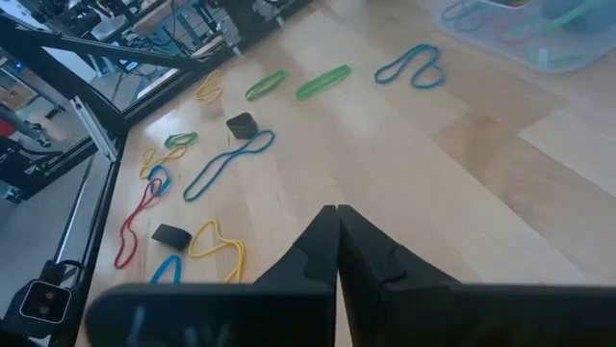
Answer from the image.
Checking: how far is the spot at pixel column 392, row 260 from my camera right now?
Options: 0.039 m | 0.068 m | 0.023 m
0.068 m
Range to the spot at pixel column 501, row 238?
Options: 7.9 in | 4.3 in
7.9 in
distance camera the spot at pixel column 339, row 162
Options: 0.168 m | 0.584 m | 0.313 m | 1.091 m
0.313 m
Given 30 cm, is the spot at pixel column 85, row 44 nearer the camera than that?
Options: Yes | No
No
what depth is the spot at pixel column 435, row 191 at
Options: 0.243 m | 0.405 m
0.243 m
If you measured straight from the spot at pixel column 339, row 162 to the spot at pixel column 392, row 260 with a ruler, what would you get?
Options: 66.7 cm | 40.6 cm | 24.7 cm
24.7 cm
